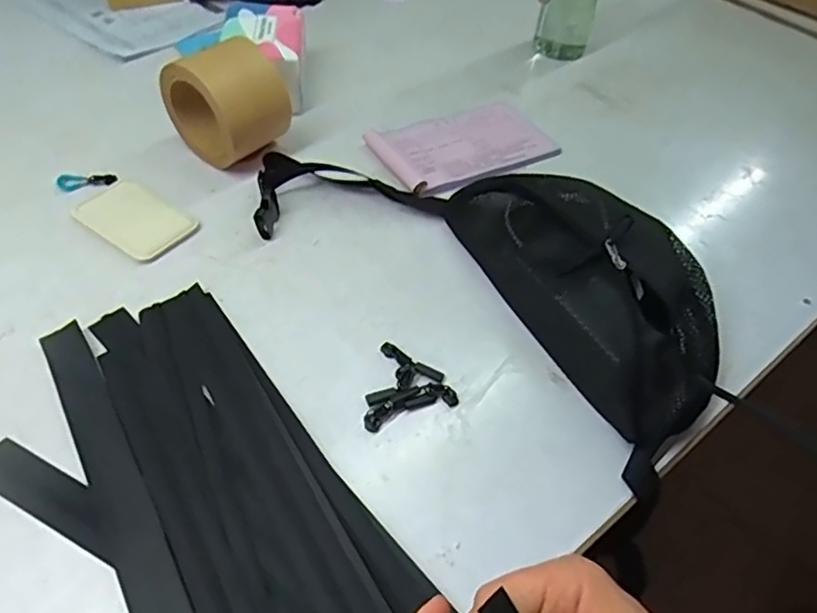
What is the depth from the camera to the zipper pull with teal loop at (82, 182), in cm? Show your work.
Opposite edges: (56, 180), (117, 180)
Actual size across the line of sight: about 6.1 cm
Size in the image = 117 - 56 = 61 px
Focal length: about 600 px
Depth = focal length * actual size / size in the image = 600 * 6.1 / 61 = 60.0 cm
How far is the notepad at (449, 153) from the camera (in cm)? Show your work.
Opposite edges: (364, 134), (560, 149)
Actual size across the line of sight: about 21.4 cm
Size in the image = sqrt((560 - 364)^2 + (149 - 134)^2) = 197 px
Depth = focal length * actual size / size in the image = 600 * 21.4 / 197 = 65.2 cm
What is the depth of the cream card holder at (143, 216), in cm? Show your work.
Opposite edges: (72, 211), (198, 223)
Actual size across the line of sight: about 11.8 cm
Size in the image = sqrt((198 - 72)^2 + (223 - 211)^2) = 127 px
Depth = focal length * actual size / size in the image = 600 * 11.8 / 127 = 55.7 cm
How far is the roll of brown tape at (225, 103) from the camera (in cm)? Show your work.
Opposite edges: (202, 50), (253, 152)
Actual size across the line of sight: about 11.4 cm
Size in the image = sqrt((253 - 202)^2 + (152 - 50)^2) = 114 px
Depth = focal length * actual size / size in the image = 600 * 11.4 / 114 = 60.0 cm
